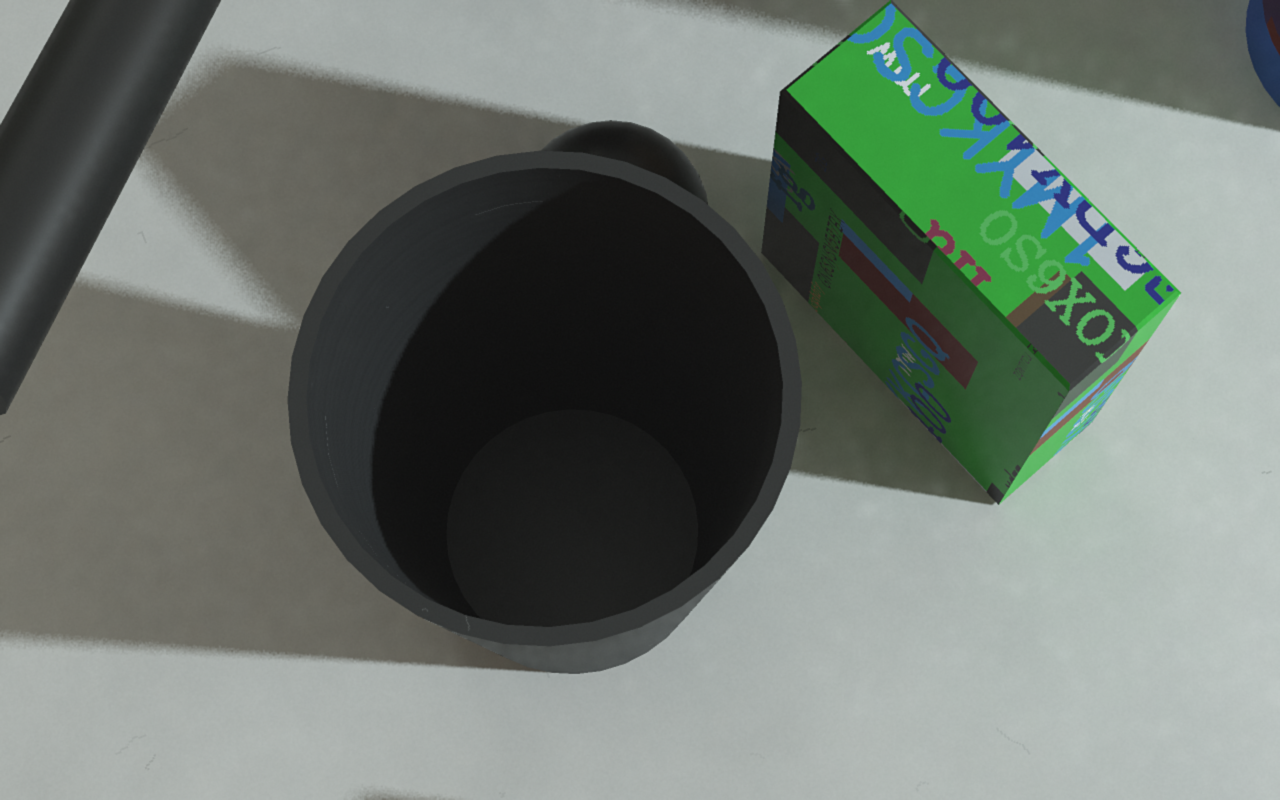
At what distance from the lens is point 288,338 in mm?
478

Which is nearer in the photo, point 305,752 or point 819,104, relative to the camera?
point 819,104

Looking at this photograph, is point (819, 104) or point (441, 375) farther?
point (441, 375)

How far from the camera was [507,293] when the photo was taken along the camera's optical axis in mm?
412

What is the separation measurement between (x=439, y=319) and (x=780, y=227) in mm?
82

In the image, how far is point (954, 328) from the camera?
16.12 inches

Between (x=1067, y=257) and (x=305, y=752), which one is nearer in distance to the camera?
(x=1067, y=257)

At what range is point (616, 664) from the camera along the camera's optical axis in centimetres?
44.9

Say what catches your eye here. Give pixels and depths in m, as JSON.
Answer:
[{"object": "box", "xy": [953, 252], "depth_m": 0.389}]

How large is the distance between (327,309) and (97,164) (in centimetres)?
4.4

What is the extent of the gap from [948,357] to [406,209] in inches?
4.42

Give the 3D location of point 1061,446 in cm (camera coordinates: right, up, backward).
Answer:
(8.5, -0.9, -46.2)

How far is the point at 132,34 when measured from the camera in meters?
0.374

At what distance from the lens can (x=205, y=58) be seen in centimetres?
49.5

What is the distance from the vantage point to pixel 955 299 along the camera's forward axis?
0.398m

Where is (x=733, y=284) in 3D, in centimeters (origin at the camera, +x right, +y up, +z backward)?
(1.5, 1.9, -37.4)

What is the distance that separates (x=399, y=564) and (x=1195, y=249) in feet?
0.631

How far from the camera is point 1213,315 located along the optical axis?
476 mm
